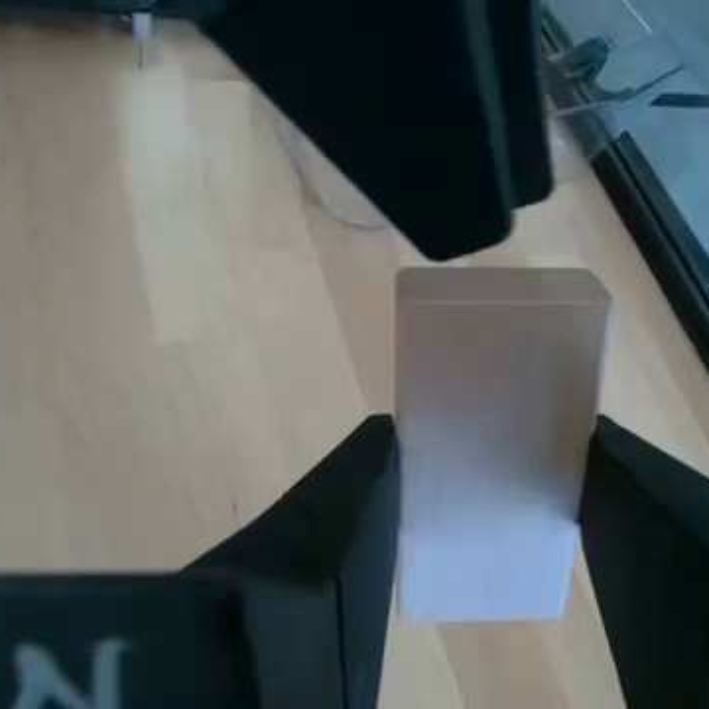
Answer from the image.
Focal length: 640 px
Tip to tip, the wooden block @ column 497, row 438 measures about 6.0 centimetres.
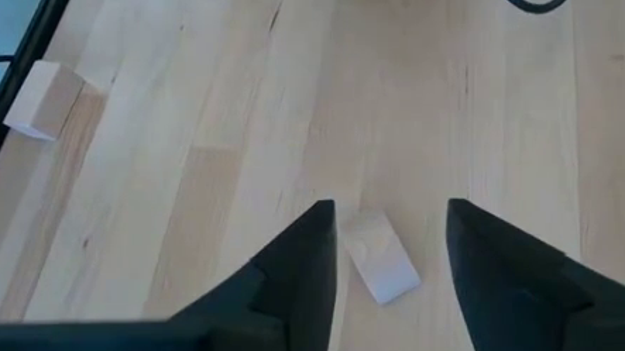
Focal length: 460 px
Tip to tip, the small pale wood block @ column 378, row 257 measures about 5.7 centimetres.
